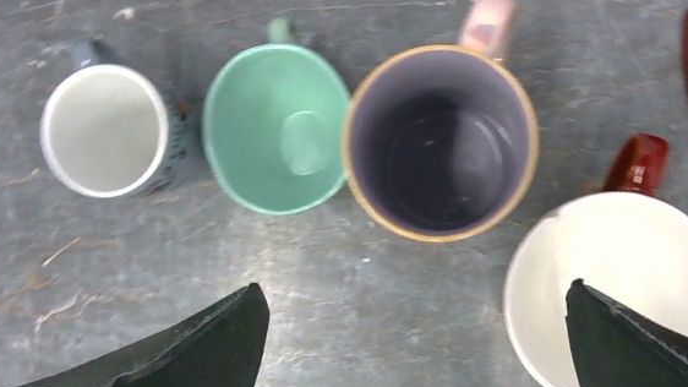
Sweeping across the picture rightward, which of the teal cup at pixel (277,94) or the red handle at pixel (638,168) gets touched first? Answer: The teal cup
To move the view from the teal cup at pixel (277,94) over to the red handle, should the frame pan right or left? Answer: Right
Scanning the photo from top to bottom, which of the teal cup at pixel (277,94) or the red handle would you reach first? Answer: The teal cup
